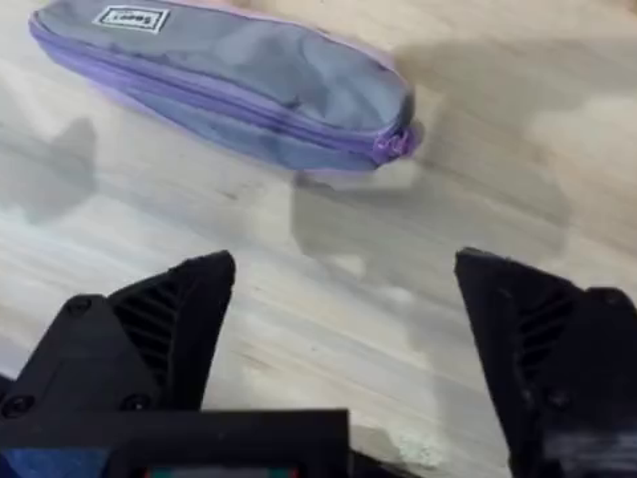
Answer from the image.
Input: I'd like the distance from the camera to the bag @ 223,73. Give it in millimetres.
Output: Approx. 249 millimeters.
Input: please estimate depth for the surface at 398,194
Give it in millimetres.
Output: Approx. 346 millimeters.
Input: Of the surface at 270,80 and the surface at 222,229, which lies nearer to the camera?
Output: The surface at 270,80.
